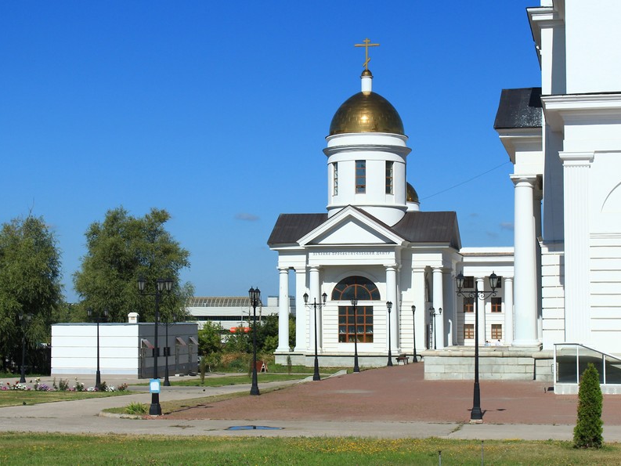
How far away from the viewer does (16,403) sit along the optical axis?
2946cm

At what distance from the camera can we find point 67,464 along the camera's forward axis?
15529 mm

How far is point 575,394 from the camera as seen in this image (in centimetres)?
2707

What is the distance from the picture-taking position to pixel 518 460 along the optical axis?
15.4 m

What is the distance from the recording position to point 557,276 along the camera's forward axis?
104 ft

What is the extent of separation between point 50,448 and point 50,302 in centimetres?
4278

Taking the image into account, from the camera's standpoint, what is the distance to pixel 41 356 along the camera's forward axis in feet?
193

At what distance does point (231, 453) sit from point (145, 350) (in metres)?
35.6

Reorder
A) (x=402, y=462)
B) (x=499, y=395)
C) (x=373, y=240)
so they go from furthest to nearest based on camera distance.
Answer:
(x=373, y=240) → (x=499, y=395) → (x=402, y=462)

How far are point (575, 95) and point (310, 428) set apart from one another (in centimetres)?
1223

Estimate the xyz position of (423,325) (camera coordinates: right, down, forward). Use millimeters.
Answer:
(7256, 5946, 64073)

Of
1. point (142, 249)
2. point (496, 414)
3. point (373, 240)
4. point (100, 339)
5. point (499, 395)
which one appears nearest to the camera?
point (496, 414)

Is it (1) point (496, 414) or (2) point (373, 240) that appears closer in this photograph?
(1) point (496, 414)

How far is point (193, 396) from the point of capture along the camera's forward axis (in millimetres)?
33093

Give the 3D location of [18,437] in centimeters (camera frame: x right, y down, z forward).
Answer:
(-585, 410, 2001)

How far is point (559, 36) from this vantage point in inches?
1310

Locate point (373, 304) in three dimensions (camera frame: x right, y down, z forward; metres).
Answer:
(4.03, 4.53, 63.25)

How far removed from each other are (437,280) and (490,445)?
4760 centimetres

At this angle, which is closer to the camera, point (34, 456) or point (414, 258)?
point (34, 456)

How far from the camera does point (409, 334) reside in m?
64.1

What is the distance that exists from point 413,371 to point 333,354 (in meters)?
17.2

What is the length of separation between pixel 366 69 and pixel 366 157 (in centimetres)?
643

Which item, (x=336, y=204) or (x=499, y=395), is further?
(x=336, y=204)
